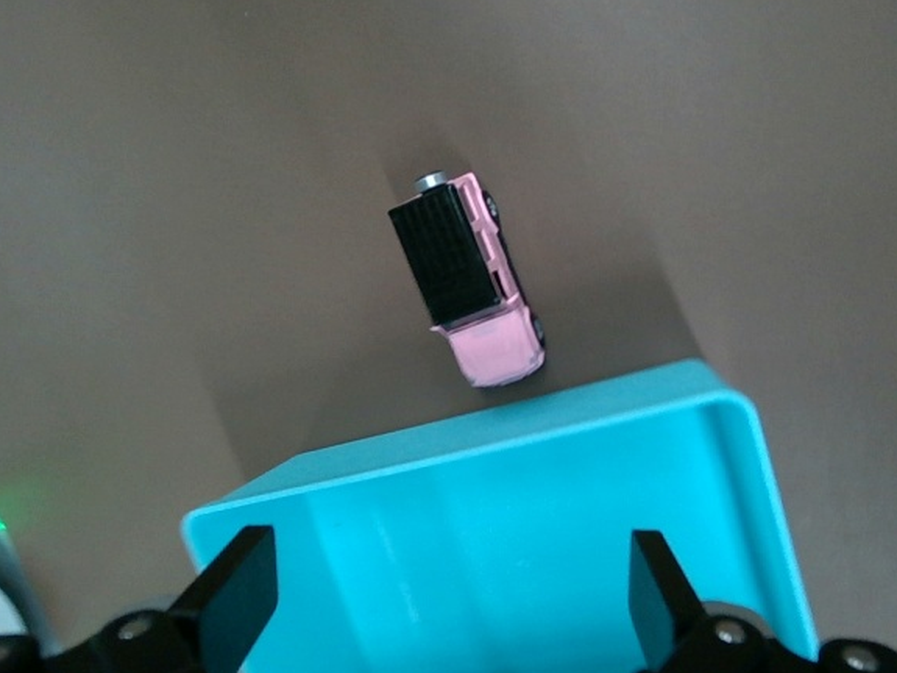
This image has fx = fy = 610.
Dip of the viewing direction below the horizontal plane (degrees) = 69
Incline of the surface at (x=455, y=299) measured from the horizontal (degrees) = 5
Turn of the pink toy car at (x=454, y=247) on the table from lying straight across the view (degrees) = 67
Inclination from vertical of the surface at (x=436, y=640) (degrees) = 89
